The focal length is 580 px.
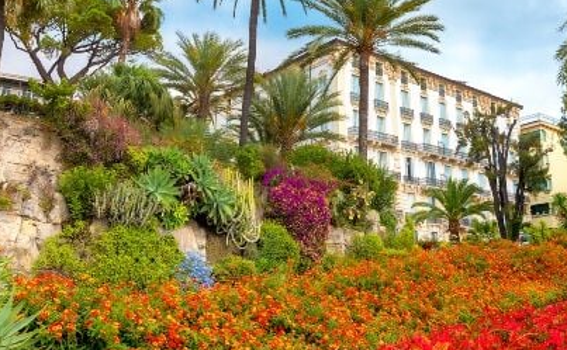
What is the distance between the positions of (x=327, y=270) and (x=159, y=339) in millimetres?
8568

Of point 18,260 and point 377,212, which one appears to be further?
point 377,212

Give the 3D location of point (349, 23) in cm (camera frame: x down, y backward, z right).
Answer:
(-670, -2517, 301)

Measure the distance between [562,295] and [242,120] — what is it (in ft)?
43.4

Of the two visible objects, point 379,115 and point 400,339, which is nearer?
point 400,339

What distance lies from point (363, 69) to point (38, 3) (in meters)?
12.6

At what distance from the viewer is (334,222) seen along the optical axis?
68.2ft

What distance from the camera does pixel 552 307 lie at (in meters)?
10.1

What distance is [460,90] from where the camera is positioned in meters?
55.3

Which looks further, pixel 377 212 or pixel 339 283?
pixel 377 212

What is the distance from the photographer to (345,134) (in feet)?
154

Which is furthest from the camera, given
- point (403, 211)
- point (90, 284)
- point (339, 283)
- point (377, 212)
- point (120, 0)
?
point (403, 211)

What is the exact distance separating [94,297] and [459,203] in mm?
23485

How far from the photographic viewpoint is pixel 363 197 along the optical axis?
21.7 metres

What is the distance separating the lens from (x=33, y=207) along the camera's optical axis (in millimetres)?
14634

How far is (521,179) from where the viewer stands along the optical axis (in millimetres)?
28296

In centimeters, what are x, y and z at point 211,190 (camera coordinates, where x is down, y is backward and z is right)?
(41, -1610, -185)

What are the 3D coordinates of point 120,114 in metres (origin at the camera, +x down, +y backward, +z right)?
(-1.73, -17.09, -4.50)

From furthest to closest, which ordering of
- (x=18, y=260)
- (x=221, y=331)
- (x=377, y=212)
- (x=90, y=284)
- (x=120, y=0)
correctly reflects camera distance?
1. (x=120, y=0)
2. (x=377, y=212)
3. (x=18, y=260)
4. (x=90, y=284)
5. (x=221, y=331)

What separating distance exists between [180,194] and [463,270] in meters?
7.67

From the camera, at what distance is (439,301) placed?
35.0 ft

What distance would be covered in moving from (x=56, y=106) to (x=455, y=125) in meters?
43.3

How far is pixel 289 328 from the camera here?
845 cm
